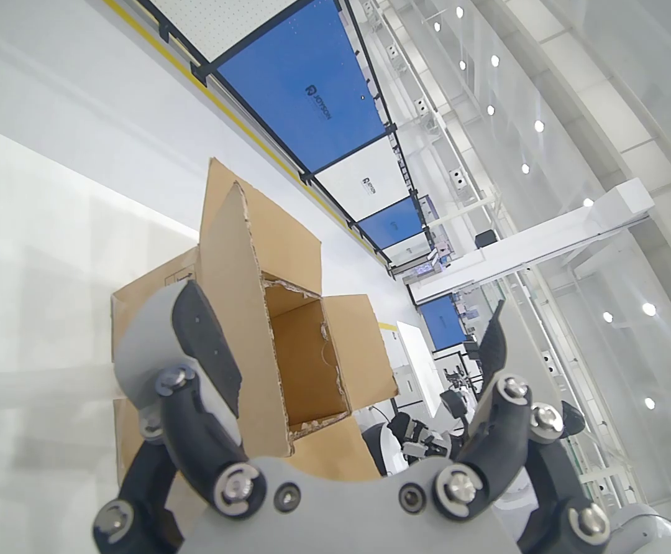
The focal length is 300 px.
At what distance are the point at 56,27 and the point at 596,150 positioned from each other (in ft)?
29.957

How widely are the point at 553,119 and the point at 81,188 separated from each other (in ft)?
31.431

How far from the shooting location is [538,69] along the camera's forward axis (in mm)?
7141

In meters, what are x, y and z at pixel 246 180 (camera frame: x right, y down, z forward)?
(-0.657, -0.713, 2.244)

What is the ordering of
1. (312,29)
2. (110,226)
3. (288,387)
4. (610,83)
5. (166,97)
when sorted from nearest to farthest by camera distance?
(110,226)
(288,387)
(166,97)
(312,29)
(610,83)

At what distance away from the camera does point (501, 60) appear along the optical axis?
785.3 cm

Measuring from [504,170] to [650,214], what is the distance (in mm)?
3600

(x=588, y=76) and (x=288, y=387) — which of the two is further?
(x=588, y=76)

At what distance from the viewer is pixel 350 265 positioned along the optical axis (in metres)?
3.886

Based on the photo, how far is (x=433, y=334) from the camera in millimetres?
7181

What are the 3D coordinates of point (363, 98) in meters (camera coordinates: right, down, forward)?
(0.251, -1.592, 2.665)

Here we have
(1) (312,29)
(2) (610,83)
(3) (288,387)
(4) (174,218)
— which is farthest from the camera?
(2) (610,83)

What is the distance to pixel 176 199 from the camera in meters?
1.490

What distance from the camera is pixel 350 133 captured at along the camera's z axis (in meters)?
2.998

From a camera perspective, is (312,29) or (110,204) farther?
(312,29)

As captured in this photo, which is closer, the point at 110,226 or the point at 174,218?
the point at 110,226

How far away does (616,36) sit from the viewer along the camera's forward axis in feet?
18.965

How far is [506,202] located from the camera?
314.93 inches

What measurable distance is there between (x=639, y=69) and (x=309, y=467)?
966.8 cm

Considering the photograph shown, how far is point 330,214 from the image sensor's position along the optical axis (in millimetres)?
3921

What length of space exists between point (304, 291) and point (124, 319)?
0.905 feet

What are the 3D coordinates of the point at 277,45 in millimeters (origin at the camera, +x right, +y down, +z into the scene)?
(-412, -1625, 2105)

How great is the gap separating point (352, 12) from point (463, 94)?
854.4 cm
